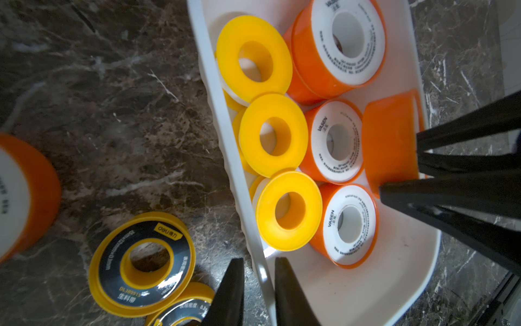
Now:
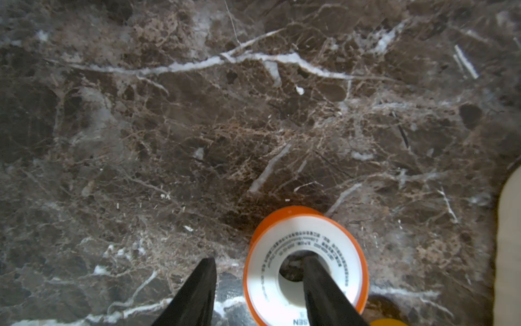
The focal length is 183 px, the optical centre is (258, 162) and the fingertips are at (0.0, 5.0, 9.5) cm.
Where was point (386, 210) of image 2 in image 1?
[94, 106]
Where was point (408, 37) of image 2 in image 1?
out of view
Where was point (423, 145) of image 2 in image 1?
[113, 28]
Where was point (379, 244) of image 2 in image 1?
[99, 145]
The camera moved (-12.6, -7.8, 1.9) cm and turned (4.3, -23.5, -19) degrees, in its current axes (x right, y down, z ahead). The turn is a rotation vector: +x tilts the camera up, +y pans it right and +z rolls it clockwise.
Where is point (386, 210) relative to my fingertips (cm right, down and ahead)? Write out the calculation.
Same point in image 1: (94, 106)
Lens distortion: small
Corrected for the turn = (94, 106) rotated by (-4.3, 23.5, 19) degrees = (216, 102)
Shift in x = 216 − 386 = -170 px
Pixels from centre = 216 − 258 = -42 px
Depth = (focal length × move right − pixels from centre × move ahead) ÷ shift = (183 × (-12.6) − (-42) × 1.9) ÷ (-170) = (-2305.8 − (-79.8)) ÷ (-170) = -2226 ÷ (-170) = 13.1 cm
Right of the camera ≈ 9.2 cm
Down from the camera ≈ 3.2 cm
Offset = (right, down, depth) − fingertips = (9.2, 3.2, 13.1) − (0.0, 5.0, 9.5) = (9.2, -1.8, 3.6) cm
Between the fingers? no
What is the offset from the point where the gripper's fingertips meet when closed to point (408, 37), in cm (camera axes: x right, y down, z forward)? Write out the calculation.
Same point in image 1: out of view, so can't triangulate
Depth by eye ≈ 12.9 cm
Right of the camera ≈ 10.6 cm
Down from the camera ≈ -8.3 cm
Offset = (right, down, depth) − fingertips = (10.6, -8.3, 12.9) − (0.0, 5.0, 9.5) = (10.6, -13.3, 3.4) cm
Between the fingers? no
